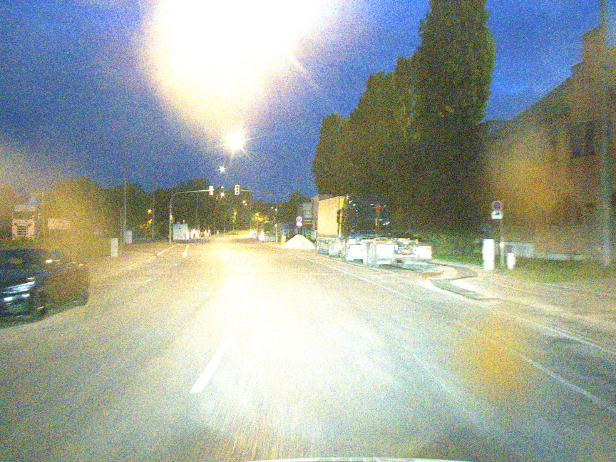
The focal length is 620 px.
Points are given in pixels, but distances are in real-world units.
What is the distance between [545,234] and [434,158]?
9975mm

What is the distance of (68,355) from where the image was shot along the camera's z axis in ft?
28.8

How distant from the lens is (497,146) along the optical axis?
121ft

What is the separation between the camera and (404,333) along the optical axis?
9.92m

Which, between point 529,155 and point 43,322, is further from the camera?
point 529,155

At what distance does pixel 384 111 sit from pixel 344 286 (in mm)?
31754

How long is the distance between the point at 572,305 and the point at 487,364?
714 centimetres

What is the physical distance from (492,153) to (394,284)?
66.6 ft

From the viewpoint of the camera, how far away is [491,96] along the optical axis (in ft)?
130

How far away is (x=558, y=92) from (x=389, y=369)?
32748 mm

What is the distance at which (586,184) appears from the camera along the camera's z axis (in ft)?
91.3

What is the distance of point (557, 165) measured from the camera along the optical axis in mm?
30164

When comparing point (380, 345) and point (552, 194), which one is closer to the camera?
point (380, 345)

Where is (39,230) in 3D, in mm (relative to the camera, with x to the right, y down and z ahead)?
(-27416, -5, 64611)

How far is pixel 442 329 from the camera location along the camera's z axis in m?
10.3

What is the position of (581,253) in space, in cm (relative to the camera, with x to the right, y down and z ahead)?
(1273, 101, 2848)

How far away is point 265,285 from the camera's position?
19341mm

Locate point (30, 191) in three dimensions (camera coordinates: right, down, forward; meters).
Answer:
(-21.46, -2.89, 49.06)

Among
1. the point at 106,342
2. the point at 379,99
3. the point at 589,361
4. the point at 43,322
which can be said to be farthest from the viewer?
the point at 379,99

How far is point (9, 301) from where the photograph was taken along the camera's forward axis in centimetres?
1142

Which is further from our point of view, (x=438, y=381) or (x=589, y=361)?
(x=589, y=361)

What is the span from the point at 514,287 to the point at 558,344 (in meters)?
9.20

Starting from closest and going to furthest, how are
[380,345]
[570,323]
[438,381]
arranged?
[438,381], [380,345], [570,323]
